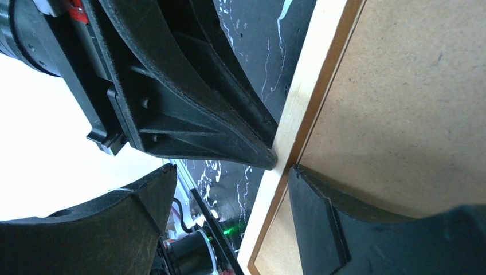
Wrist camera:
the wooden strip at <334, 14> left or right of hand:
right
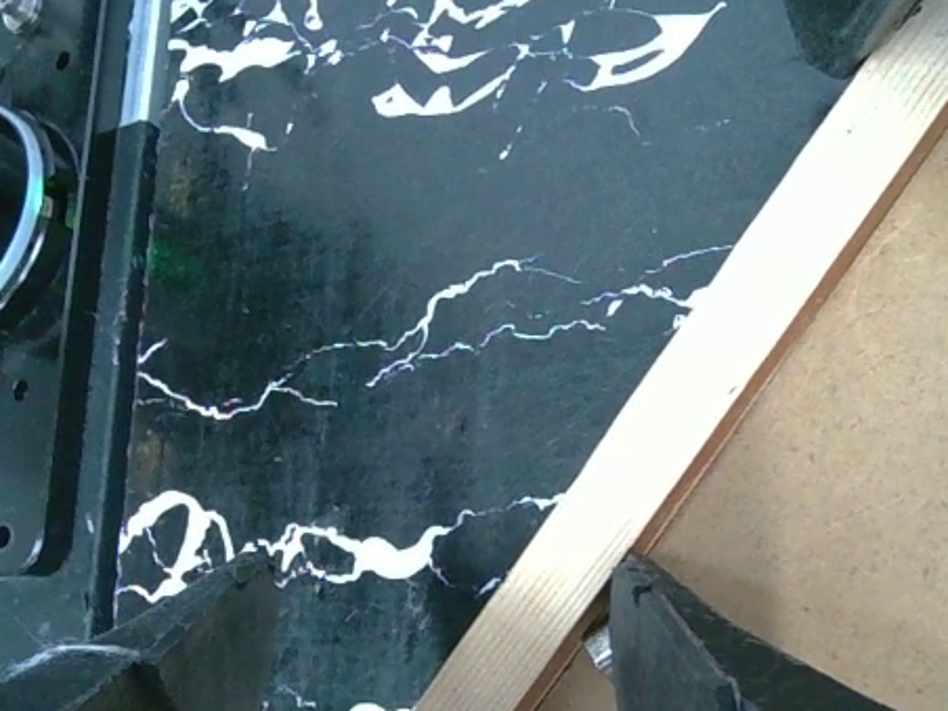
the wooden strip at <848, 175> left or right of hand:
right
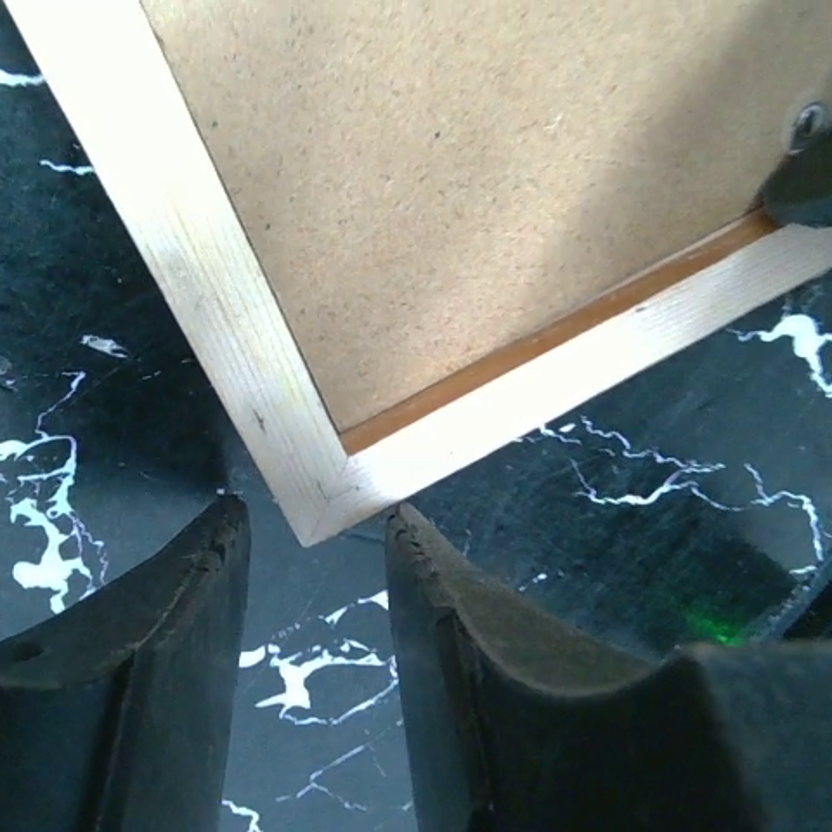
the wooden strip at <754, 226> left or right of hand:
right
